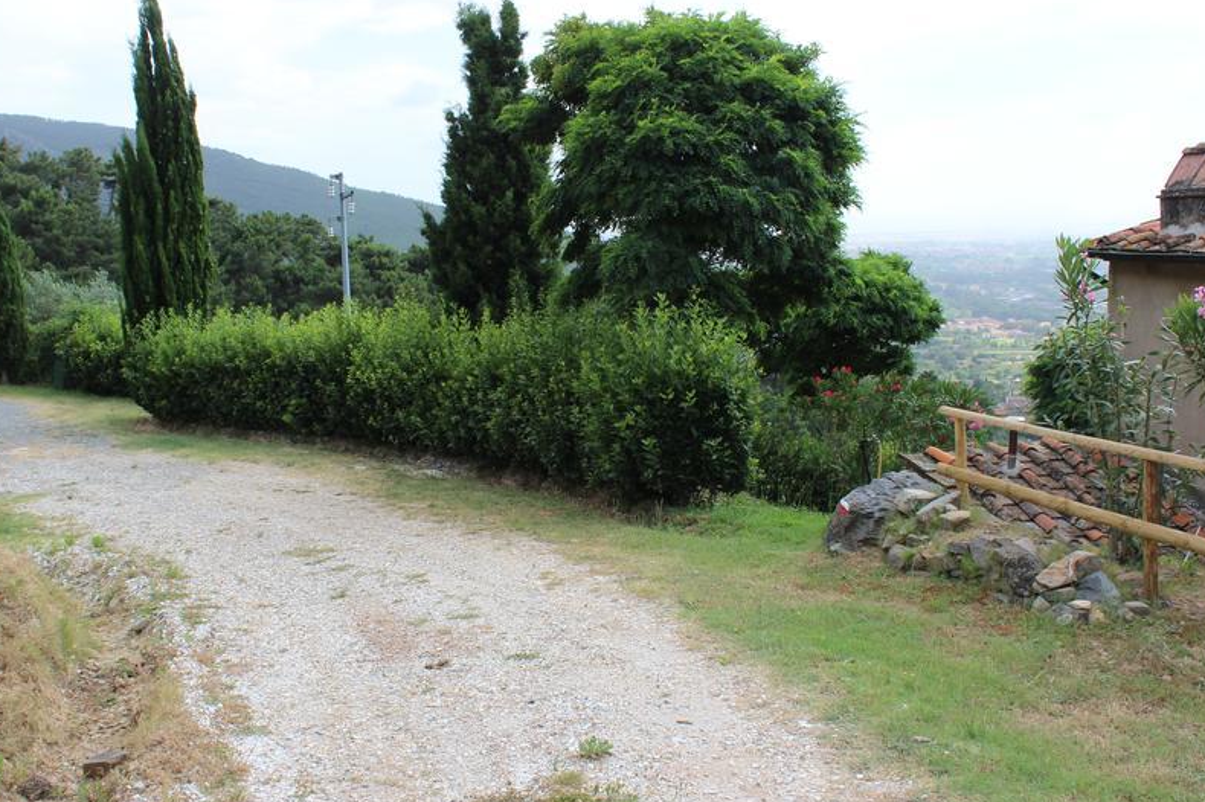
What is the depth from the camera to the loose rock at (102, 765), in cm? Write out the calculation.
Edges: (81, 769), (128, 756)
True size parallel to the image plane ≈ 22.6 cm
Apparent size = sqrt((128 - 81)^2 + (769 - 756)^2) = 49 px
Focal length ≈ 1080 px
Depth = focal length * true size / apparent size = 1080 * 22.6 / 49 = 498.1 cm
